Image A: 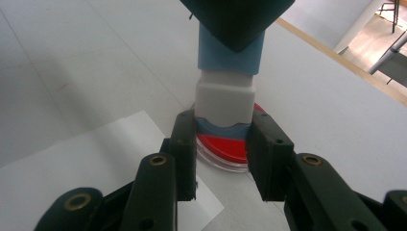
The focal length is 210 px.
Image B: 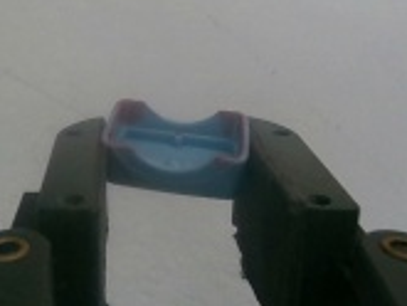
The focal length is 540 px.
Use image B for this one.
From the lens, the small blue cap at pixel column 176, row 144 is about 8.6 centimetres away.
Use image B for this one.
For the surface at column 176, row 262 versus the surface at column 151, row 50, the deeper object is the surface at column 151, row 50.
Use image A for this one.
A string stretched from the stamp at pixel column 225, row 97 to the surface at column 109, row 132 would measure 11.8 centimetres.
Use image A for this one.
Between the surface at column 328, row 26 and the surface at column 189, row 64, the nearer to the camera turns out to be the surface at column 189, row 64.
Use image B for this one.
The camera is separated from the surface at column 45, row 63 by 19.6 centimetres.
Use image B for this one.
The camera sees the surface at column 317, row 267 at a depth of 7.0 centimetres.
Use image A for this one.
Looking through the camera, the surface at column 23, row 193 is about 12.2 centimetres away.
